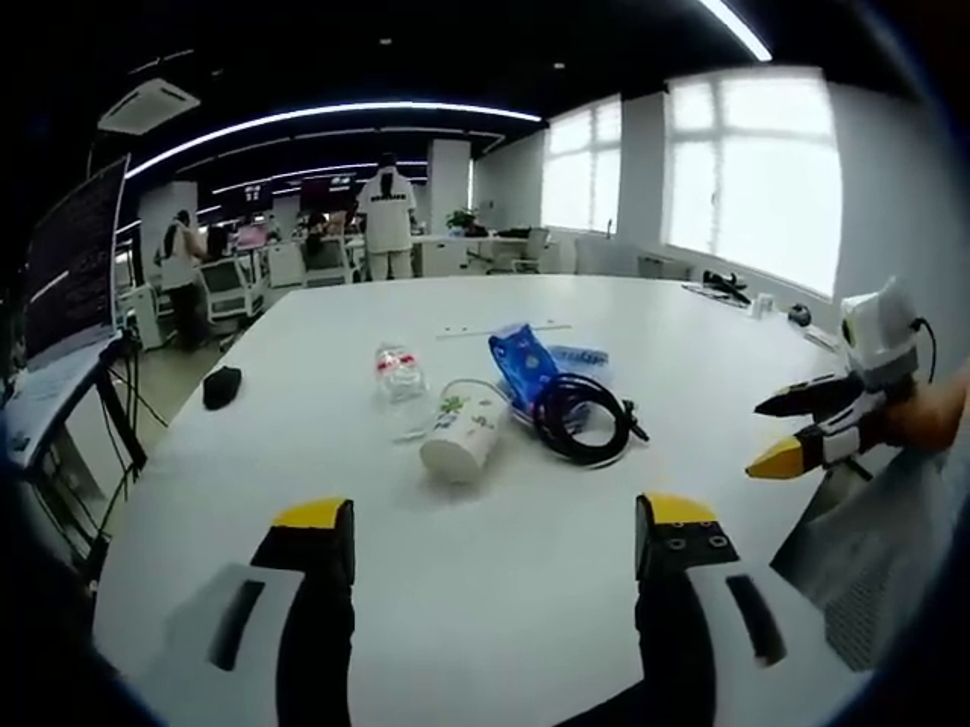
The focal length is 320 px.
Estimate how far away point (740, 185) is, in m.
1.68
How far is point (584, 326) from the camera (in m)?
0.68
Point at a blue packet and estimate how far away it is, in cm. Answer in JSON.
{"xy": [528, 364], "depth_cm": 38.7}
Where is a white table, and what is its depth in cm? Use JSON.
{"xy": [500, 606], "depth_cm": 16.3}
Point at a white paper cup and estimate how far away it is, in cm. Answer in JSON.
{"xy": [463, 432], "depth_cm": 25.3}
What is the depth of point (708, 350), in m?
0.59
